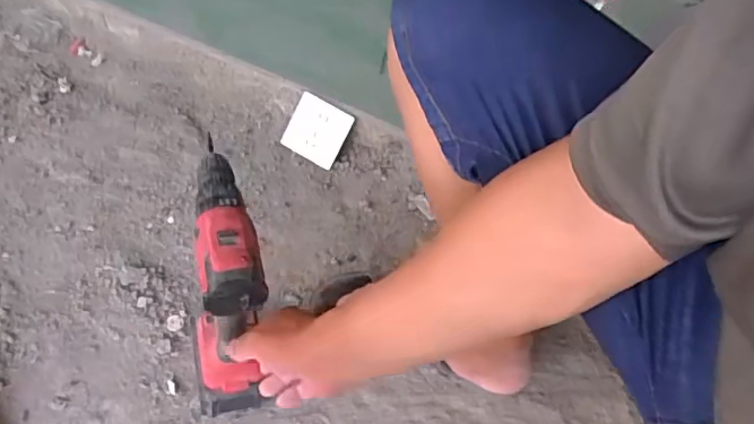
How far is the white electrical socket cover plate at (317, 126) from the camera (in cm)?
93.9
